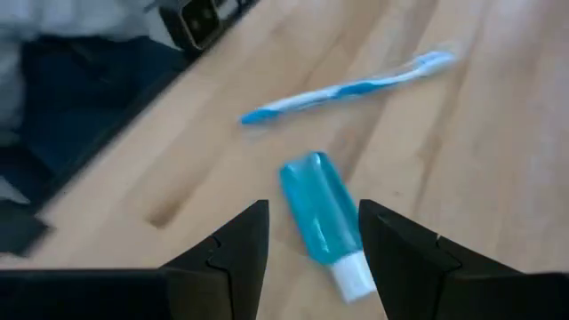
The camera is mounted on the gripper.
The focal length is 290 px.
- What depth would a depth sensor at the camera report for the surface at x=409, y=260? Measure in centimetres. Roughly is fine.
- The surface at x=409, y=260 has a depth from the camera of 7 cm.
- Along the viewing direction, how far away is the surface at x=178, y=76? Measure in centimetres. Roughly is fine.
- Along the camera's viewing axis, the surface at x=178, y=76 is 27 cm out.
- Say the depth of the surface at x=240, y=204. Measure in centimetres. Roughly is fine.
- From the viewpoint of this photo, the surface at x=240, y=204 is 20 cm away.
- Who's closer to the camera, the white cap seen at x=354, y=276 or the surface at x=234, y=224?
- Of the surface at x=234, y=224 and the white cap seen at x=354, y=276, the one nearer the lens is the surface at x=234, y=224.
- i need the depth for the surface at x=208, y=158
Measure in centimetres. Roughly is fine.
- Looking through the camera, the surface at x=208, y=158 is about 22 cm away.
